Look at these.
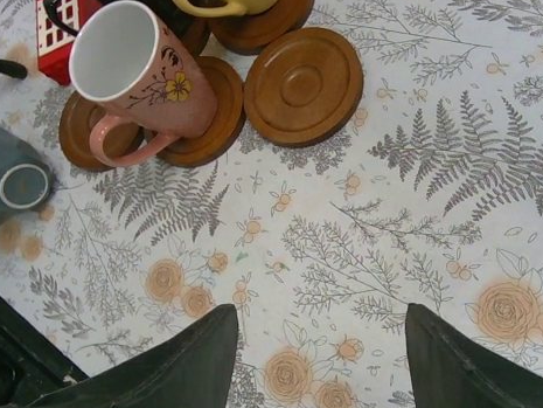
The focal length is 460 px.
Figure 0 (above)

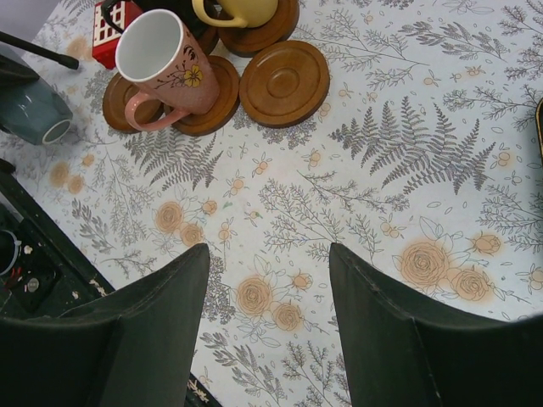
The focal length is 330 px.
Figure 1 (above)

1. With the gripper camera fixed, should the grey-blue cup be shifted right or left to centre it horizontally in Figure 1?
right
